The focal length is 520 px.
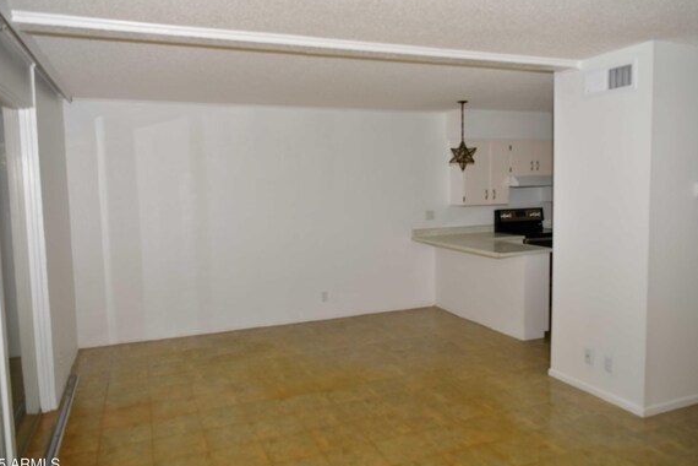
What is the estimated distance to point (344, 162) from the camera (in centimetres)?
604

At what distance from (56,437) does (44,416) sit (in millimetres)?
406

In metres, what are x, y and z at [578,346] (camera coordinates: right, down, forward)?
(1.71, 0.84, 3.86)

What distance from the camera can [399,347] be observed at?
16.4ft

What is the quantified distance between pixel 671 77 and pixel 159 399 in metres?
4.16

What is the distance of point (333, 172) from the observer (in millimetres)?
5995

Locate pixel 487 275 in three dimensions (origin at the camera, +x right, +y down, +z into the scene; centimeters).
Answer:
(150, 45, 559)

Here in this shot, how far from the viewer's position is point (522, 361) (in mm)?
4501

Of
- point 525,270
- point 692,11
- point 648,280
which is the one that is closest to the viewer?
point 692,11

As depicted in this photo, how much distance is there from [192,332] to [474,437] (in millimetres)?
3371

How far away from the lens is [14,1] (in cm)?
240

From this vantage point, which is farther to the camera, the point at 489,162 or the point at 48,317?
the point at 489,162

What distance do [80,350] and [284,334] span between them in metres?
1.96

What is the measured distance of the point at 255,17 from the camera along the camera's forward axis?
2.65 m

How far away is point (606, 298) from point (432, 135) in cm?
335

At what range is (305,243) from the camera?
5.92m

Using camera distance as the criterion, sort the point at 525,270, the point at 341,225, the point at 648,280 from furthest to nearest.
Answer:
1. the point at 341,225
2. the point at 525,270
3. the point at 648,280

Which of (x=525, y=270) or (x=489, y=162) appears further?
(x=489, y=162)

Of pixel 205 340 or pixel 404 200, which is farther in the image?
pixel 404 200

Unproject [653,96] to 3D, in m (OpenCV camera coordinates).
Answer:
(1.90, -0.85, 3.19)

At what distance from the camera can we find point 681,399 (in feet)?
11.5

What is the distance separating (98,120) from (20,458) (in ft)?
10.5

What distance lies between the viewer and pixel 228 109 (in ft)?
18.1
